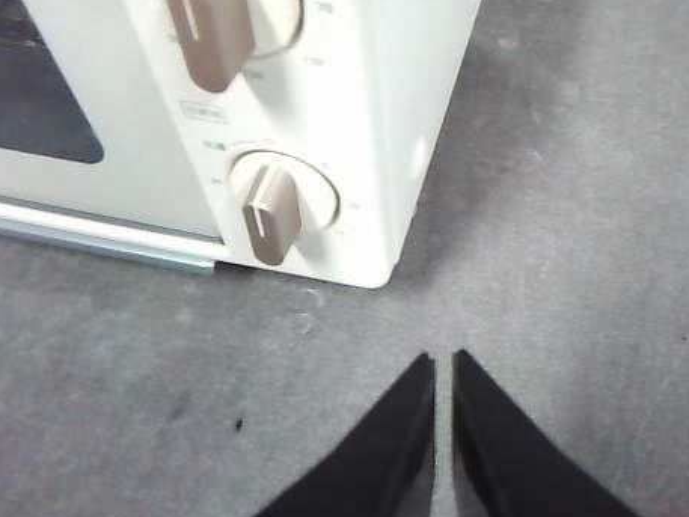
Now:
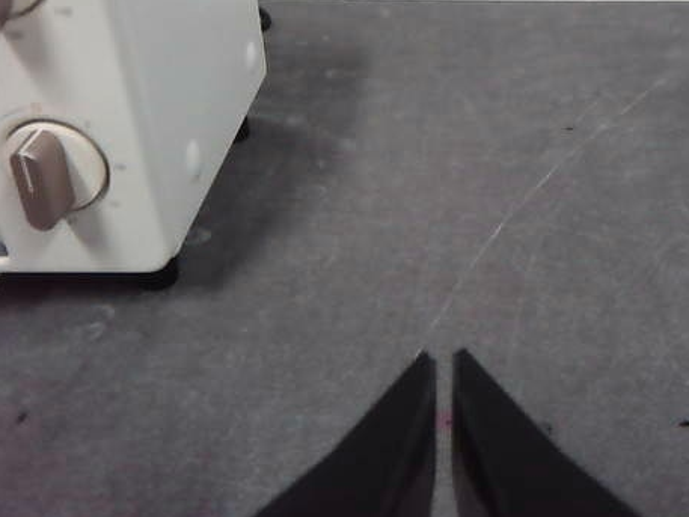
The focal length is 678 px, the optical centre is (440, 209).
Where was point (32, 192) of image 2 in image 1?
[263, 236]
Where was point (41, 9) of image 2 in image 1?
[287, 55]
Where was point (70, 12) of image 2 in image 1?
[321, 62]
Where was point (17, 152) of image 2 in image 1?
[251, 200]
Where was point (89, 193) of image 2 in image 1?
[317, 223]
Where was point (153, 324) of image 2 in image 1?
[360, 325]
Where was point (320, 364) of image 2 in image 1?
[534, 417]
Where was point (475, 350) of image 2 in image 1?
out of view
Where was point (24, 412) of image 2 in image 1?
[241, 418]
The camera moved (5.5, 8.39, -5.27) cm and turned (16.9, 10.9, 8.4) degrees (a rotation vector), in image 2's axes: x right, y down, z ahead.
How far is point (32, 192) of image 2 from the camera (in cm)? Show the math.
In image 1: (263, 236)
Lens distortion: small
With the camera's turn undone = (263, 236) rotated by (-16.9, -10.9, -8.4) degrees = (121, 496)
Disparity in y = 496 - 192 = 304 px
Pixels from centre = 496 - 209 = 287 px
Depth = (focal length * move down - pixels from centre * move ahead) / disparity = (678 * 8.39 - 287 * (-5.27)) / 304 = (5688.42 - (-1512.49)) / 304 = 7200.91 / 304 = 23.7 cm
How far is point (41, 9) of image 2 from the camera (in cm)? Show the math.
In image 1: (287, 55)
Lens distortion: small
With the camera's turn undone = (287, 55) rotated by (-16.9, -10.9, -8.4) degrees = (140, 289)
Disparity in y = 289 - 9 = 280 px
Pixels from centre = 289 - 209 = 80 px
Depth = (focal length * move down - pixels from centre * move ahead) / disparity = (678 * 8.39 - 80 * (-5.27)) / 280 = (5688.42 - (-421.6)) / 280 = 6110.02 / 280 = 21.8 cm
